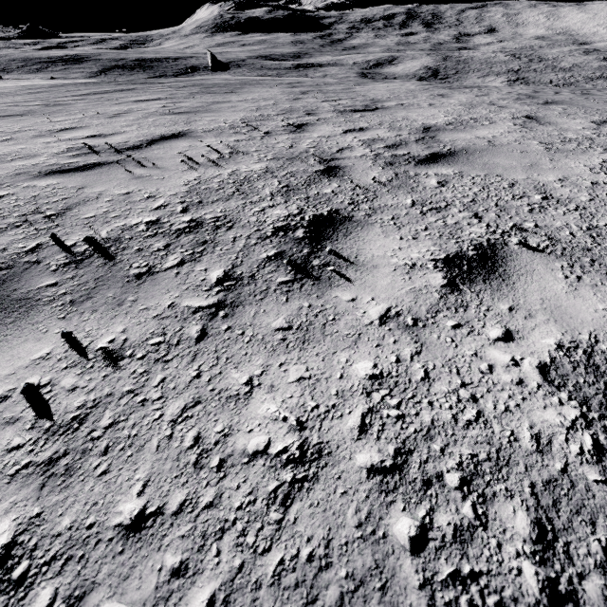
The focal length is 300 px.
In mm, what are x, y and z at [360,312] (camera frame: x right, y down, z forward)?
(287, 45, 1520)

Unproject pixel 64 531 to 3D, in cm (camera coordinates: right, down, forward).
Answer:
(-67, 64, 85)

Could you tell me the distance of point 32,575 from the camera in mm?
779

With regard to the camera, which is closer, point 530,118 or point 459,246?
point 459,246

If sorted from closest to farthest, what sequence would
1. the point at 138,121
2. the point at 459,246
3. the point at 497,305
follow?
1. the point at 497,305
2. the point at 459,246
3. the point at 138,121

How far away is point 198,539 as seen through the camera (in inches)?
32.6

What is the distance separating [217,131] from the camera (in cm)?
511

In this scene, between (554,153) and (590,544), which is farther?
(554,153)

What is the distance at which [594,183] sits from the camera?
2832 millimetres

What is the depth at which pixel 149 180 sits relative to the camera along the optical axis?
3.09 m

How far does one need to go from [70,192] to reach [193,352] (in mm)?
2639

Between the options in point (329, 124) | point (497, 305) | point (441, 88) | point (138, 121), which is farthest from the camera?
point (441, 88)

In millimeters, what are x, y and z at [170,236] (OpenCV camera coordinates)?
(-962, -483, 2191)

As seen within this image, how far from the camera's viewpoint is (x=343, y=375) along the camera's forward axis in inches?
48.4

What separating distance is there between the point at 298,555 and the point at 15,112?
10526 millimetres

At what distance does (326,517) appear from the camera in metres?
0.86

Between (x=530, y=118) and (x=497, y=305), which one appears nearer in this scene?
(x=497, y=305)

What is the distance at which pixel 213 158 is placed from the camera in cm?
372

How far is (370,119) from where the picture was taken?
5.84 metres

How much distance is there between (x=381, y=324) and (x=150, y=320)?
115cm

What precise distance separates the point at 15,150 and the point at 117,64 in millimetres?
102630

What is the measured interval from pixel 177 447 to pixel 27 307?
1.29 m

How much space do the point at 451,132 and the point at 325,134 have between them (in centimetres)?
195
